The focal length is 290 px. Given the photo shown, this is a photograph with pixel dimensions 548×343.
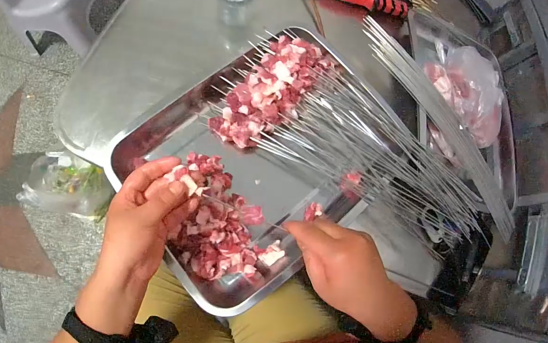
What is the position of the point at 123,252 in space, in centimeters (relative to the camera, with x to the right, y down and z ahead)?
(-12.4, 7.0, 21.2)

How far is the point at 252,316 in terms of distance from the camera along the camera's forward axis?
0.40m

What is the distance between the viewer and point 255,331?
412mm

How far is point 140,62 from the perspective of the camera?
1.293 feet

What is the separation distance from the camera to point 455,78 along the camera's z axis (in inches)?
15.10

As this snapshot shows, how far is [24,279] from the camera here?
2.313 ft

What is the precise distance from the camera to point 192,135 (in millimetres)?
379

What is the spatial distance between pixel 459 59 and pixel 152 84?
0.50 meters

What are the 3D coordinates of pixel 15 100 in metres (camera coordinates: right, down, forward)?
(-1.065, -0.309, 0.818)

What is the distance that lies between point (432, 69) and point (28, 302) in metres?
1.34

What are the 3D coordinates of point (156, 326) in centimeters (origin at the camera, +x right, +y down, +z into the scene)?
(-11.6, 16.6, 25.4)

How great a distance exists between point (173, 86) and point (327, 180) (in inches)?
10.34

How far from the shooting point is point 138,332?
24.1 cm

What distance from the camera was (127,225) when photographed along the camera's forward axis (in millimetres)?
224

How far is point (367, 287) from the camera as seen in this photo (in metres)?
0.24
